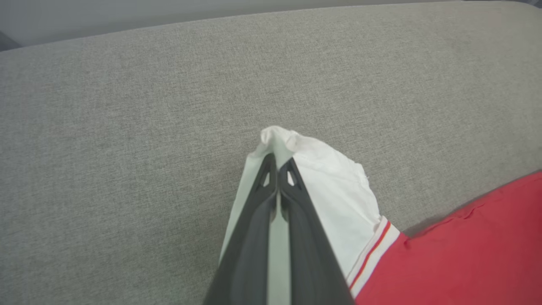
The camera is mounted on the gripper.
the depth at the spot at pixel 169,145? About 0.156 m.
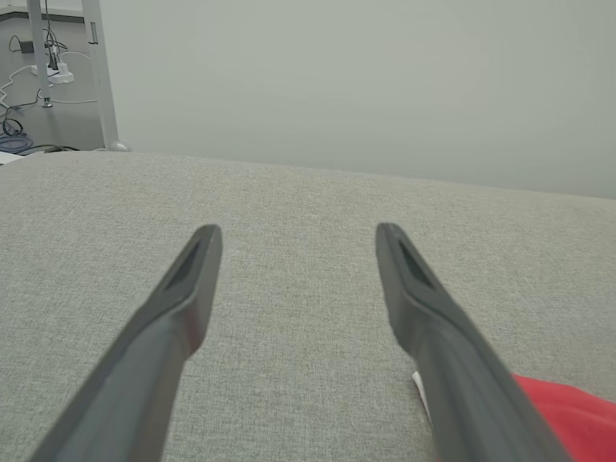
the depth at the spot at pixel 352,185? About 0.453 m.
